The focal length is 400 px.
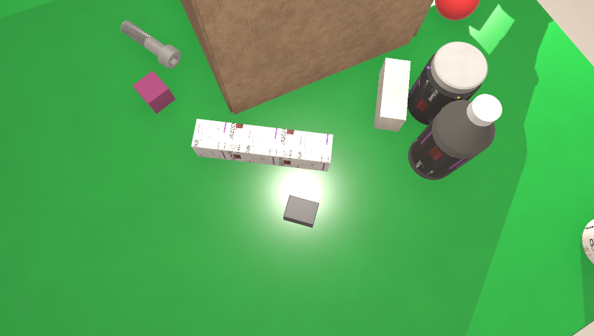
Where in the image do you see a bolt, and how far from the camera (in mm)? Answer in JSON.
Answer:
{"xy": [153, 45], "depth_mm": 575}

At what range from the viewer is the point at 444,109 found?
450mm

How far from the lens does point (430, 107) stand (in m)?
0.521

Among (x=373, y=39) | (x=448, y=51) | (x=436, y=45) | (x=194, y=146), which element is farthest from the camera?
(x=436, y=45)

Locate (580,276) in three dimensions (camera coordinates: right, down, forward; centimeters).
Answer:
(36.7, 14.0, 51.8)

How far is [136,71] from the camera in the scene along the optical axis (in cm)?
59.0

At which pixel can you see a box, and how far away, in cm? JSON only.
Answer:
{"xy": [263, 145], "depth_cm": 51.5}

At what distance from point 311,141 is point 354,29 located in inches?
5.88

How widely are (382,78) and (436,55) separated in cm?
9.8

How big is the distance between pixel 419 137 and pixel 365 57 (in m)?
0.154

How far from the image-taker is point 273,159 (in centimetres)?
52.9

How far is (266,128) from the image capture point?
20.55 inches

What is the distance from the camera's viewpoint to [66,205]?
0.534 meters

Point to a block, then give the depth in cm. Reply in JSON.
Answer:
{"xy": [392, 94], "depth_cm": 54.0}

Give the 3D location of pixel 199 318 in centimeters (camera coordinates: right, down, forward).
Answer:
(-12.1, 18.8, 49.7)

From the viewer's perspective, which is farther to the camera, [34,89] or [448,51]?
[34,89]

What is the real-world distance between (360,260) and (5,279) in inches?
17.81

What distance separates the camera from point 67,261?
51.4 cm

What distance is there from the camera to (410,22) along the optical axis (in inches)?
21.67

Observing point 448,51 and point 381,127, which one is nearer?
point 448,51
